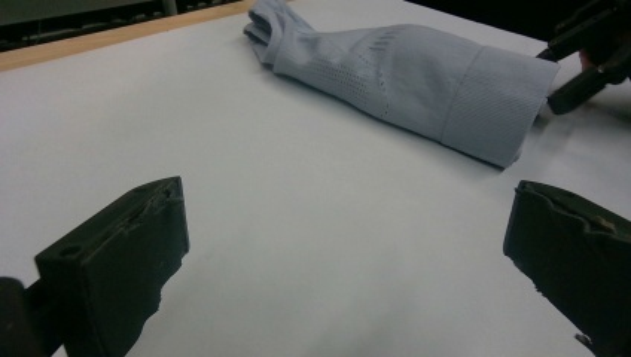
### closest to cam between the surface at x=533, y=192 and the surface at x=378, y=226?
The surface at x=533, y=192.

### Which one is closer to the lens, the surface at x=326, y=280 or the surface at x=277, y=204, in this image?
The surface at x=326, y=280.

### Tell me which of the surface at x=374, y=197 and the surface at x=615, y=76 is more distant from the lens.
The surface at x=615, y=76.

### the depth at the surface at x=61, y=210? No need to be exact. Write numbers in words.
Nineteen centimetres.

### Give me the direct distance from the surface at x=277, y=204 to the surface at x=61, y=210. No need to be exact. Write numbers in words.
Thirteen centimetres.

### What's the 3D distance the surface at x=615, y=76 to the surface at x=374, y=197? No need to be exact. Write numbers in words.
Twenty-three centimetres.

